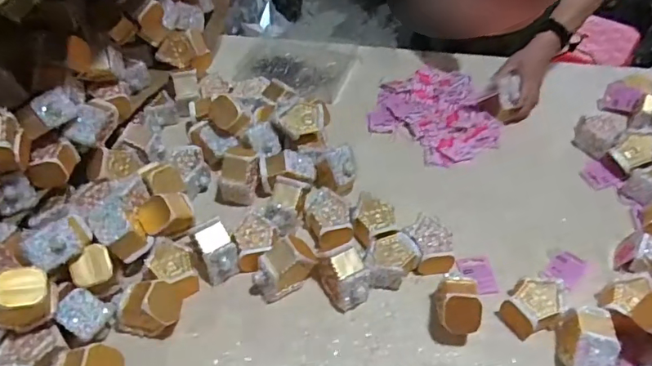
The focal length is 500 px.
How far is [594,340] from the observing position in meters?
0.58

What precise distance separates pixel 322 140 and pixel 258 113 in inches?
4.71

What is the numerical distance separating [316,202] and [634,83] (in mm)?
678

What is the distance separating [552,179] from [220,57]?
67.4cm

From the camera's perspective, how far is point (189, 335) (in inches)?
25.77

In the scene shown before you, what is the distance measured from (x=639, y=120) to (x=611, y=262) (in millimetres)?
319

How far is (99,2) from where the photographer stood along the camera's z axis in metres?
0.82

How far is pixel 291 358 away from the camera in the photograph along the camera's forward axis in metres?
0.64

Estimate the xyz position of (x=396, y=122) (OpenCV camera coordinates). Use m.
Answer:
(0.130, -0.112, 0.921)

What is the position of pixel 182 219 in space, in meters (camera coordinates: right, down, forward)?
(-0.204, 0.052, 0.715)

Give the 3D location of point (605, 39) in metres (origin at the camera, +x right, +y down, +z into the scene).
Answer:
(0.872, -0.448, 1.570)

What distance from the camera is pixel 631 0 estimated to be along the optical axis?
200.9 centimetres

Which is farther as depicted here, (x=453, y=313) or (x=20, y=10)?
(x=20, y=10)

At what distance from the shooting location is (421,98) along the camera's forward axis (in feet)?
3.16

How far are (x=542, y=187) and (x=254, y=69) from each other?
586mm

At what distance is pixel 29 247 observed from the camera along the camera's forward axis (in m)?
0.58

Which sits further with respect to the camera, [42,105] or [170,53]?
[170,53]

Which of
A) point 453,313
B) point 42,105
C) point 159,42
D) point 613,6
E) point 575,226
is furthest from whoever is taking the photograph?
point 613,6

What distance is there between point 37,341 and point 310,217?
1.246 feet

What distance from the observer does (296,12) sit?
2.39 metres

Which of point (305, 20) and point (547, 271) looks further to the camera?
point (305, 20)

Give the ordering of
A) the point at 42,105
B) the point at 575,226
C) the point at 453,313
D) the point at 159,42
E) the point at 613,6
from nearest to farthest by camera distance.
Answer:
the point at 453,313 → the point at 42,105 → the point at 575,226 → the point at 159,42 → the point at 613,6

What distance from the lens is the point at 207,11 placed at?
1003mm
